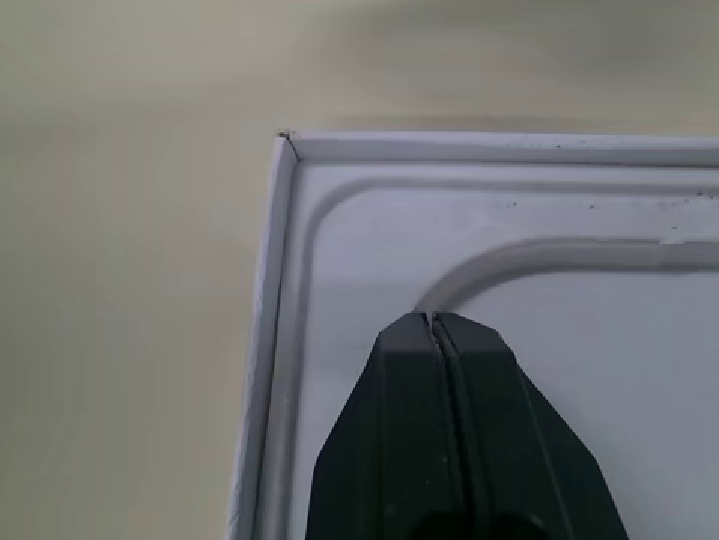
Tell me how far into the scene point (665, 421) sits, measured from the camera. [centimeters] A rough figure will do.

Close to 10 cm.

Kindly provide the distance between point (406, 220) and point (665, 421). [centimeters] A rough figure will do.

6 cm

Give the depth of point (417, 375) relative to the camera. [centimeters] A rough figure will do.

That's 7 cm.

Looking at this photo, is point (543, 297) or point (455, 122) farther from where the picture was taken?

Point (455, 122), it's more distant.

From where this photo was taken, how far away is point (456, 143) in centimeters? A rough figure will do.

Roughly 11 cm from the viewpoint.

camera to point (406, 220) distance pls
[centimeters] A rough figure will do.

It's 11 cm away.

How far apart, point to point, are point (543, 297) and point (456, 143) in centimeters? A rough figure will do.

I'd say 3 cm.

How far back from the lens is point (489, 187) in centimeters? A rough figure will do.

Close to 11 cm.

